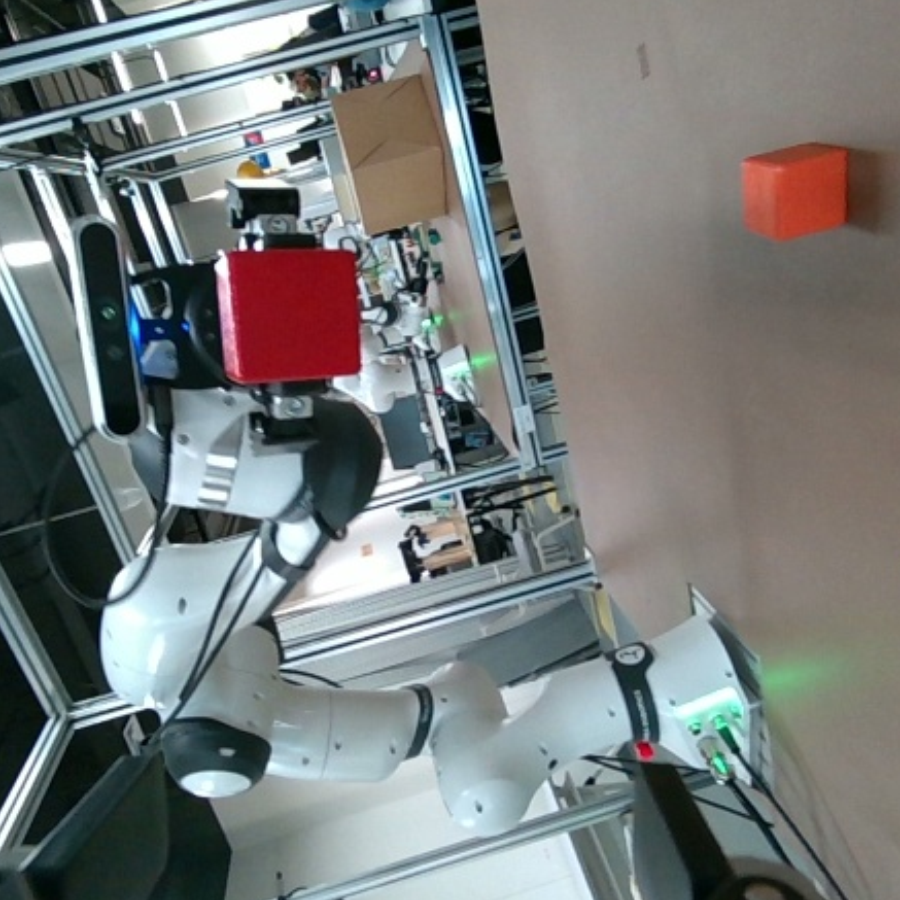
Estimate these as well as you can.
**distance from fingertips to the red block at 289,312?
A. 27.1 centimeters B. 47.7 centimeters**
A

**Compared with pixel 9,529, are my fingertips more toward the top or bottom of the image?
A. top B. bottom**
B

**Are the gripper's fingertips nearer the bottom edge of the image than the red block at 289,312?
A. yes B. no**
A

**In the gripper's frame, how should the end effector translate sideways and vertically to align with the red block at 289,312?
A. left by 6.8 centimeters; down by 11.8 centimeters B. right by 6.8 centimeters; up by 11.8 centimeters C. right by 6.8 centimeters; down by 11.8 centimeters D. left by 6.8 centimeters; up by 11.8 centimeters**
D

